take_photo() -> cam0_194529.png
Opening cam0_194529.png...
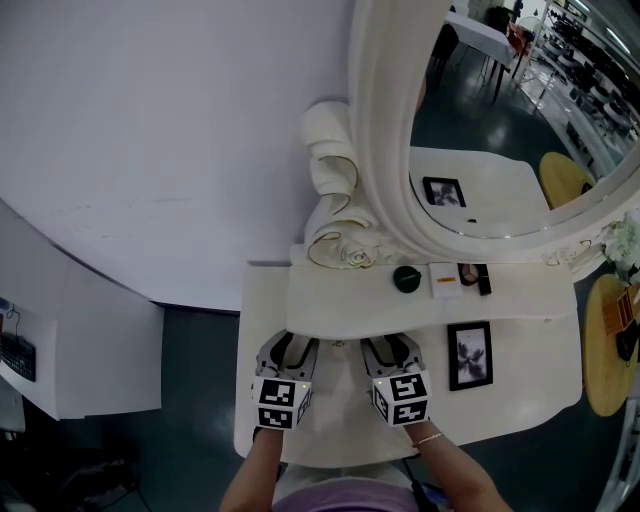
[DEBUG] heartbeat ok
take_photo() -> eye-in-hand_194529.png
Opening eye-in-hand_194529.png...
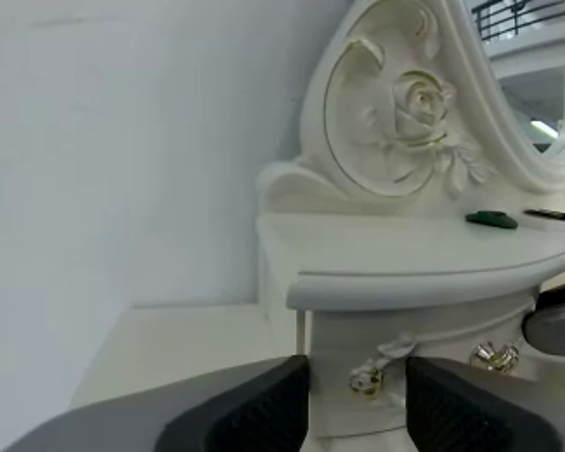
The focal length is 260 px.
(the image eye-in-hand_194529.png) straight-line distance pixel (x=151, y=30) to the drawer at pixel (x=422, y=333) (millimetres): 291
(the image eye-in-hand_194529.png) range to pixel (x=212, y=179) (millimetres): 226
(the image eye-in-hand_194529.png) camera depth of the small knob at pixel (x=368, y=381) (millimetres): 92
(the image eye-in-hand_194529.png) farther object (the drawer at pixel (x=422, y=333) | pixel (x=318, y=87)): pixel (x=318, y=87)
